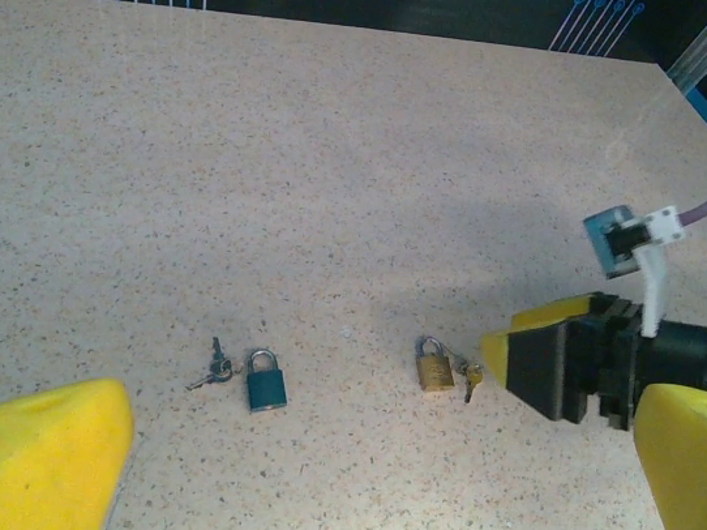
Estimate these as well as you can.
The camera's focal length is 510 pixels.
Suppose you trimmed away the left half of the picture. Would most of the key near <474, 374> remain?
Yes

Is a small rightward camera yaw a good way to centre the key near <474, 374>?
Yes

